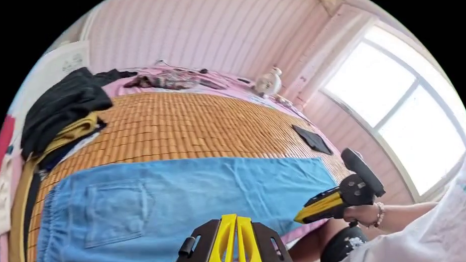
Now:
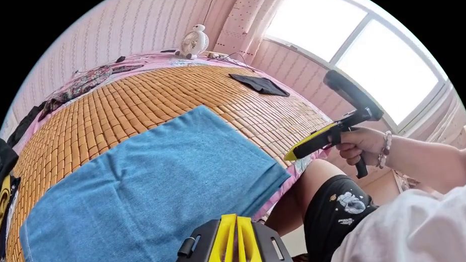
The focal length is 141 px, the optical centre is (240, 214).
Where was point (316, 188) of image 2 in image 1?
[335, 232]
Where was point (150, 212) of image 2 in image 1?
[242, 208]
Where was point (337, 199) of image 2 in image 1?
[348, 240]
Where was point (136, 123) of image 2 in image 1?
[229, 143]
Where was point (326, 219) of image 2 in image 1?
[338, 253]
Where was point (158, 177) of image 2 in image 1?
[248, 189]
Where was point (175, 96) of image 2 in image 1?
[254, 133]
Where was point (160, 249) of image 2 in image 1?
hidden
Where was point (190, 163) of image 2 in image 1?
[267, 189]
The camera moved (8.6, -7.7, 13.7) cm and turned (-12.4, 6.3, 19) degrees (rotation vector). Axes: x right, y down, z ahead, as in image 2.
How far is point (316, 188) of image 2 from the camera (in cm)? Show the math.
Match in image 1: (335, 232)
Lens distortion: too large to triangulate
Depth by eye ≈ 36.5 cm
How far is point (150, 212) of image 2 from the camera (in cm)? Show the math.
Match in image 1: (242, 208)
Lens distortion: too large to triangulate
Depth by eye ≈ 18.5 cm
